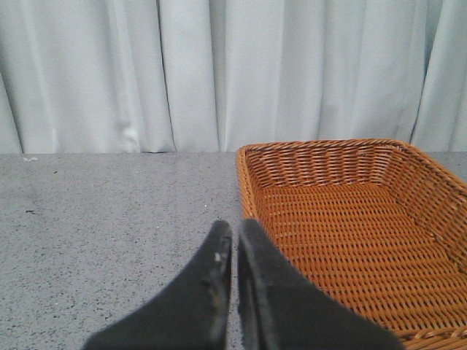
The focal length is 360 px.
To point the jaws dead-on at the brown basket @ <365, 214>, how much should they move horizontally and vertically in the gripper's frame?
Move 16.3 cm right and 14.2 cm down.
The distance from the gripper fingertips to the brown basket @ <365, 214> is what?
About 35.7 cm from the brown basket @ <365, 214>.
